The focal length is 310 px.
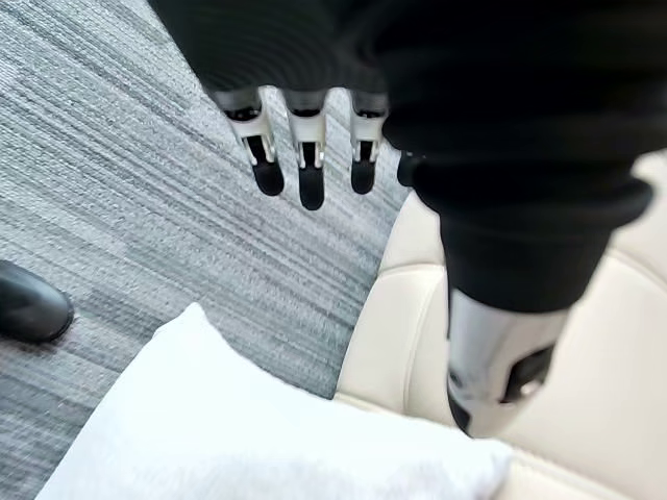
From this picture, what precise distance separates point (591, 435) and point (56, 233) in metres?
0.584

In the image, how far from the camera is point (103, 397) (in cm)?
38.2

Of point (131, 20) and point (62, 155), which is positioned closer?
point (62, 155)

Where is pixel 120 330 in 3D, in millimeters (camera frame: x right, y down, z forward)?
(-285, 96, 405)

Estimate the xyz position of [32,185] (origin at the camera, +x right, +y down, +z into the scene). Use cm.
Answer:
(-38.7, -8.7, 39.4)

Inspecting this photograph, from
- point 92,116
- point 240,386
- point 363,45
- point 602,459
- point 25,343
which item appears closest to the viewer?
point 363,45

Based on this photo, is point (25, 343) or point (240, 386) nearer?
point (240, 386)

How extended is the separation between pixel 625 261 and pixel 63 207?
632 millimetres

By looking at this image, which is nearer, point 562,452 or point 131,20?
point 562,452

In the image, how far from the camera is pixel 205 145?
0.522 metres

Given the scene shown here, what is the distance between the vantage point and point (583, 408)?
9.29 inches

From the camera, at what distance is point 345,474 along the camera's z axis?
0.212 meters

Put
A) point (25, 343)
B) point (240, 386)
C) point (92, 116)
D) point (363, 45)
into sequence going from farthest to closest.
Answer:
point (92, 116) > point (25, 343) > point (240, 386) > point (363, 45)

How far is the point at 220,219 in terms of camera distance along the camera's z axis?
1.658 ft

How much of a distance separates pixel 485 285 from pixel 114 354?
472mm

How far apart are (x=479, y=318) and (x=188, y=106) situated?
23.30 inches

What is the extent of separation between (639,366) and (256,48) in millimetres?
340

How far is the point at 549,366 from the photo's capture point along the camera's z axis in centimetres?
7.6

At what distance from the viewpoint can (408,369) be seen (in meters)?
0.364

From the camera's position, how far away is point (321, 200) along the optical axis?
193 mm

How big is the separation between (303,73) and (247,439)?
25.5 centimetres

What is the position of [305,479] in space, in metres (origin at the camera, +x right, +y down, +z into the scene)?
(-0.025, 0.151, 0.213)

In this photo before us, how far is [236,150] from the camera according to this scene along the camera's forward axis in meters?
0.545
